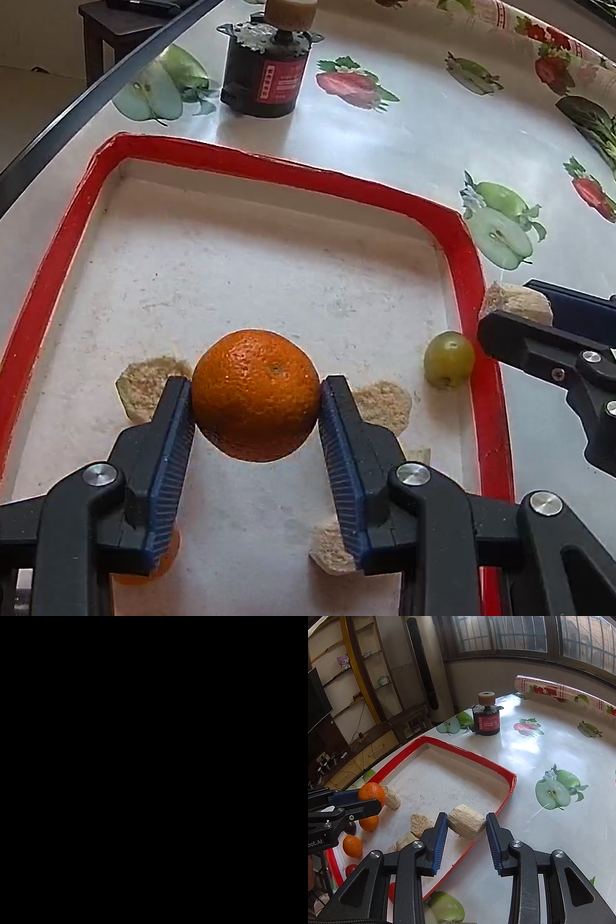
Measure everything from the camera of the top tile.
Which is at a greater distance from the camera, the red-rimmed tray at (x=277, y=170) or the surface at (x=77, y=243)?
red-rimmed tray at (x=277, y=170)

Depth of the surface at (x=141, y=389) from the viewer? Measure in m. Number only.
0.145

i need the depth for the dimpled round orange at (x=256, y=394)
Measure in m. Number only.
0.109

What distance is the surface at (x=92, y=346) from the camera at? Measure in m. Number only.
0.180

Can you tell if the surface at (x=346, y=343) is closer to the camera than the surface at (x=605, y=78)? Answer yes or no.
Yes

the depth at the surface at (x=597, y=212)? Measure in m. Number only.
0.371

Now find how far the dimpled round orange at (x=256, y=394) is from the red-rimmed tray at (x=277, y=170). Measure in m. Number only.
0.156

